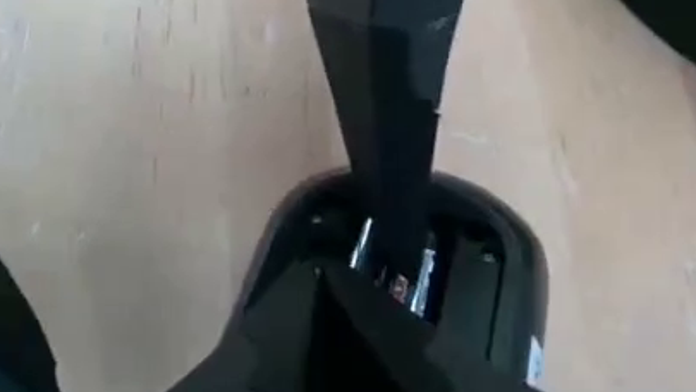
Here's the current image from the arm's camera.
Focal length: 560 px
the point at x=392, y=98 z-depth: 8.7 centimeters
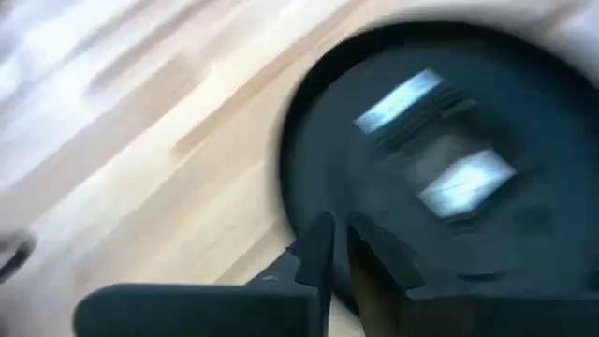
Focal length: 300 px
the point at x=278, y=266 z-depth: 6.4 centimeters
